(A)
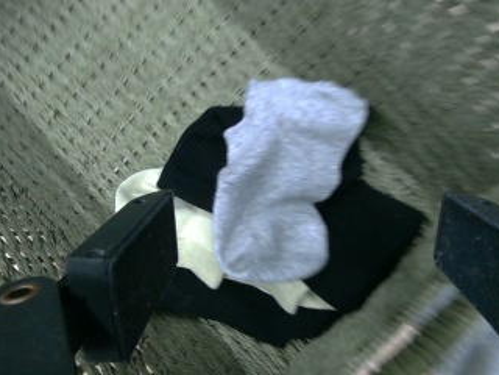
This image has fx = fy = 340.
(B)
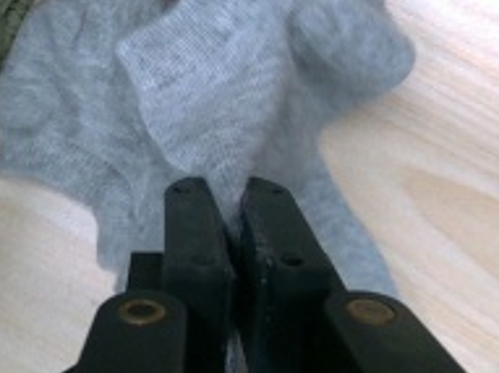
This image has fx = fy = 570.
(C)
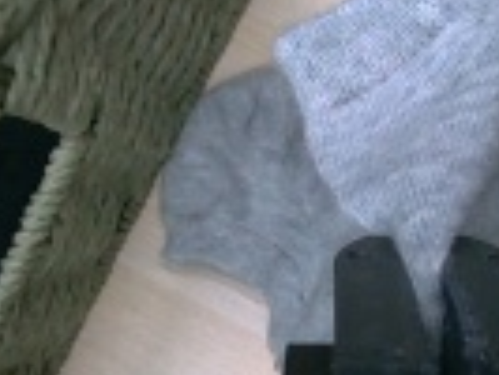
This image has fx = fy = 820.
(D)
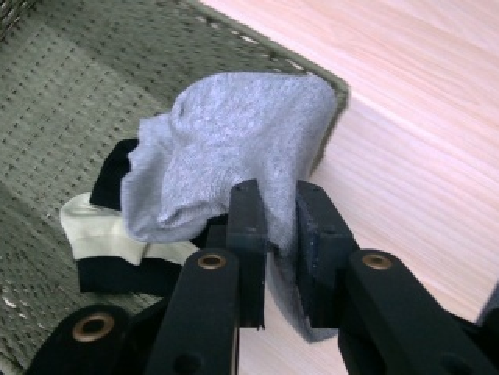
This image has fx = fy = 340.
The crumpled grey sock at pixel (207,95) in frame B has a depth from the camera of 4.8 inches.
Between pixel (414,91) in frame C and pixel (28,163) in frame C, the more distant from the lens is pixel (28,163) in frame C.
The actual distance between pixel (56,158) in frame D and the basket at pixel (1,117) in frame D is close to 3.4 inches.
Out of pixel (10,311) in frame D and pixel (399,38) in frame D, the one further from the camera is pixel (399,38) in frame D.
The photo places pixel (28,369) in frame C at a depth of 9.2 inches.
